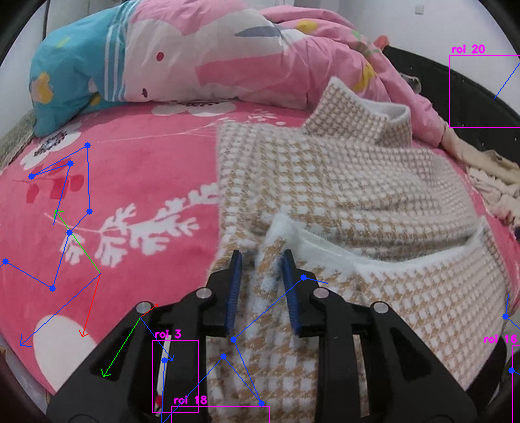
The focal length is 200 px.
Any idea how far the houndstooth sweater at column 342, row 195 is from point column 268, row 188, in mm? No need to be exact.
about 69 millimetres
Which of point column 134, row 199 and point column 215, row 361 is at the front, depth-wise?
point column 215, row 361
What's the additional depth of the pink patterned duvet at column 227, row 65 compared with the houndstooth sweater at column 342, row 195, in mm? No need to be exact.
about 149 millimetres
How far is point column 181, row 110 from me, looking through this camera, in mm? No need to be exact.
about 377 millimetres
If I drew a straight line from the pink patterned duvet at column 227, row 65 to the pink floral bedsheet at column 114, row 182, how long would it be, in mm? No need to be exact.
about 302 millimetres
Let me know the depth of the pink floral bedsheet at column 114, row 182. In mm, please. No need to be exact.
about 194 millimetres
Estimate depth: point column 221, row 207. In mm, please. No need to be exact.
about 163 millimetres
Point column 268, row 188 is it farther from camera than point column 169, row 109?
no
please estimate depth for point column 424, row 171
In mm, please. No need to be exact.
about 225 millimetres
